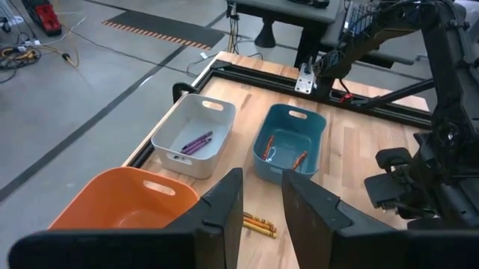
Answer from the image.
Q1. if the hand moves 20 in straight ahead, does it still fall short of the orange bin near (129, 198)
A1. No.

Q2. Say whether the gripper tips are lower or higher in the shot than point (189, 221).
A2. In the shot, the gripper tips appear higher than point (189, 221).

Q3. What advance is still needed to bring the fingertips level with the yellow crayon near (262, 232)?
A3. 27.7 cm forward.

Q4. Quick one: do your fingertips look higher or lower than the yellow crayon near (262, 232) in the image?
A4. The fingertips are higher in the image.

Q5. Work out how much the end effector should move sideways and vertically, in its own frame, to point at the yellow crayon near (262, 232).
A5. Move the gripper 2.8 cm right and 27.5 cm down.

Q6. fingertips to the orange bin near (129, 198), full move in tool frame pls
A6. The fingertips will meet the orange bin near (129, 198) after a gripper-frame move of 21.8 cm left, 20.2 cm down and 28.0 cm forward.

